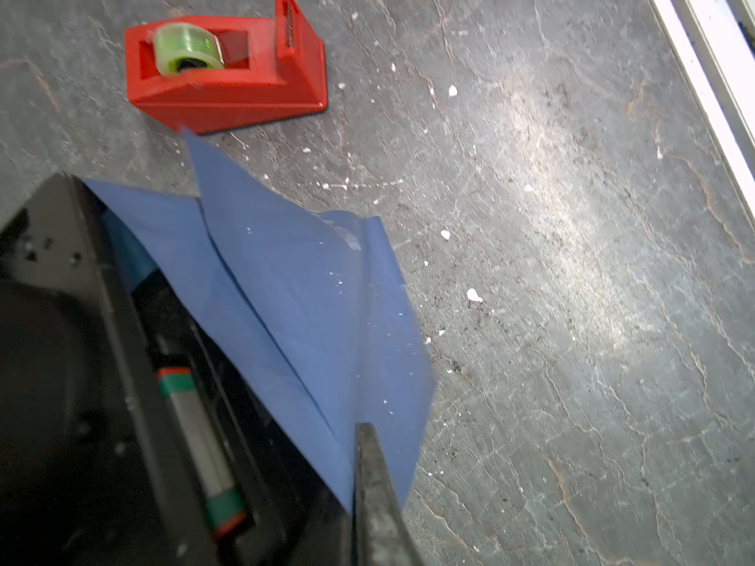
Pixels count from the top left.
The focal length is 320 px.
Would a small leftward shift of the gripper, as seen by the wrist camera, take it toward or away from the tape roll? Toward.
If the gripper must move away from the tape roll, should it shift left or right in this view? Right.
To place a caption next to the red tape dispenser outside the gap between the red tape dispenser and the gripper, should it sit to the left or right of the red tape dispenser? Left.
